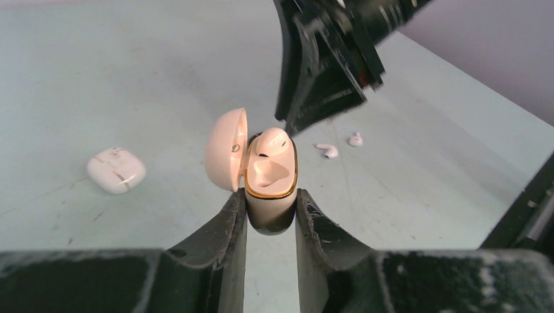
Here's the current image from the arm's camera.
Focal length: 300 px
Question: Point 371,70 is how far from the camera, in inches? Answer in JSON.
Answer: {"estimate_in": 9.4}

Question: What's the camera's distance to point 279,107, in inches? Answer in JSON.
Answer: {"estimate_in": 11.6}

Question: How distant is point 176,44 from point 23,62, in inches? Answer in JSON.
Answer: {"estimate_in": 8.3}

Question: Are the camera and point 87,80 separated by more than 30in? Answer in JSON.
Answer: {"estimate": false}

